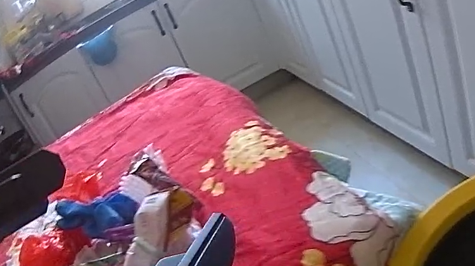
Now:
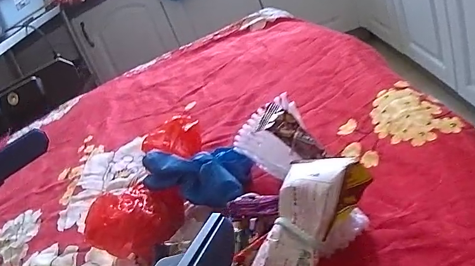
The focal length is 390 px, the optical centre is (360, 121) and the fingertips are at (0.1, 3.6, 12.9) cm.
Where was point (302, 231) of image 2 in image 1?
[149, 245]
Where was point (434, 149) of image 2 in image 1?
[261, 174]
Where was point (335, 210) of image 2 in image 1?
[169, 227]
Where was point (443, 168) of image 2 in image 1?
[265, 189]
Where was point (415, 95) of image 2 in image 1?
[259, 131]
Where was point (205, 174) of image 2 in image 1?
[98, 213]
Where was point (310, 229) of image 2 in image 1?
[153, 242]
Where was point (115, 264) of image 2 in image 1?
out of view
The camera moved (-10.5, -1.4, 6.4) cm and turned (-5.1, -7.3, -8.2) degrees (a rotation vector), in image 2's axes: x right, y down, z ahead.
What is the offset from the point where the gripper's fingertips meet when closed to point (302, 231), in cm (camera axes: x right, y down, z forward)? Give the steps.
Same point in image 1: (149, 245)
Lens distortion: too large to triangulate
Depth by eye ≈ 21.7 cm
Right of the camera ≈ -3.4 cm
Down from the camera ≈ 6.4 cm
Offset = (right, down, depth) - fingertips = (-3.4, 6.4, 21.7) - (0.1, 3.6, 12.9) = (-3.5, 2.8, 8.8) cm
Between the fingers? no
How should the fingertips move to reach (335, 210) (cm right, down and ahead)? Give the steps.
Same point in image 1: (169, 227)
Lens distortion: too large to triangulate
Depth by eye ≈ 21.8 cm
Right of the camera = (x - centre x) × depth / focal length = (335 - 360) × 21.8 / 390 = -1.4 cm
Down from the camera = (y - centre y) × depth / focal length = (210 - 121) × 21.8 / 390 = 5.0 cm
Offset = (right, down, depth) - fingertips = (-1.4, 5.0, 21.8) - (0.1, 3.6, 12.9) = (-1.5, 1.4, 8.9) cm
Between the fingers? no
